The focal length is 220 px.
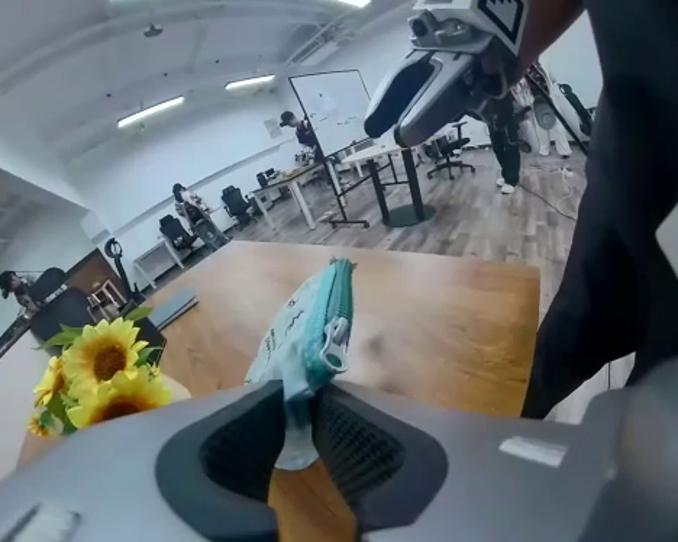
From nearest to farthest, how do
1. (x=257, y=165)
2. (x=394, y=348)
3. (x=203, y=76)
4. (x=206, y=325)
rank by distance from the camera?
(x=394, y=348), (x=206, y=325), (x=203, y=76), (x=257, y=165)

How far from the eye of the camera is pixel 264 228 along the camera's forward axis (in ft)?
12.973

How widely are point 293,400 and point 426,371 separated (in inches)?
6.09

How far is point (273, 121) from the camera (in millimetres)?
4808

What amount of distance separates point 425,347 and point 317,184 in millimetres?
4888

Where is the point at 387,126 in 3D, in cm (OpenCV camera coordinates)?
(5.4, -14.7, 20.4)

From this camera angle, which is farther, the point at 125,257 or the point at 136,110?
the point at 125,257

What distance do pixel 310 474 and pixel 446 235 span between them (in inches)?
75.48

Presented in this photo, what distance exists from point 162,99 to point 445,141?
5.041 m

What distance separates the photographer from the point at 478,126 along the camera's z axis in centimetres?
322.0

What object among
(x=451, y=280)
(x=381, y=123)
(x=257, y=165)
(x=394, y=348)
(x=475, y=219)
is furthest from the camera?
(x=257, y=165)

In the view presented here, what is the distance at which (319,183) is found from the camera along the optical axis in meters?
4.692

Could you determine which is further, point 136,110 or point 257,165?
point 257,165

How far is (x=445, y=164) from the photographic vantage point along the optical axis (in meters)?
2.968

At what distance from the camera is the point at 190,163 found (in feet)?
12.274

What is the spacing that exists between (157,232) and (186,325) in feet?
15.434

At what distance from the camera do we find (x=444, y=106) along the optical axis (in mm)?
148

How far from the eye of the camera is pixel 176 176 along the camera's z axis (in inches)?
141.53

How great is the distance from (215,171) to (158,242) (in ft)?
6.636

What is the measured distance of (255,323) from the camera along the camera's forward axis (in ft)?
1.095

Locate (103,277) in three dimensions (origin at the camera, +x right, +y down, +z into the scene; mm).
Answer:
(-4456, 127, 2741)

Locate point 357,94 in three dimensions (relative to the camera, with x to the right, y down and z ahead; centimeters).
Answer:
(29.3, -211.9, 225.5)
